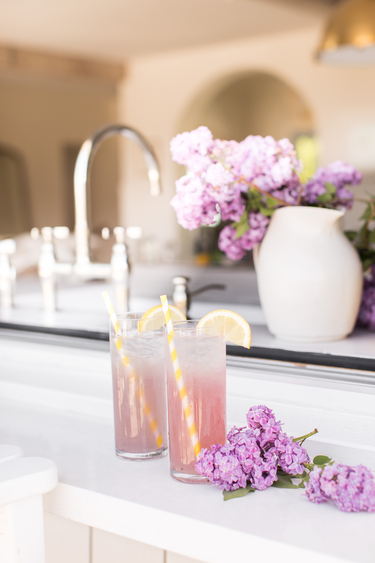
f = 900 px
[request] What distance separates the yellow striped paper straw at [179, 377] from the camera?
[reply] The distance from the camera to the yellow striped paper straw at [179, 377] comes out to 89.8 centimetres.
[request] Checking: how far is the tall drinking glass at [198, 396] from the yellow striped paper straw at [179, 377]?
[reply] The distance separating the tall drinking glass at [198, 396] and the yellow striped paper straw at [179, 377] is roughly 2.6 centimetres.
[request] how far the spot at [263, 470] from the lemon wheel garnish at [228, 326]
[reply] The lemon wheel garnish at [228, 326] lies at a distance from the spot at [263, 470] of about 14.7 centimetres.
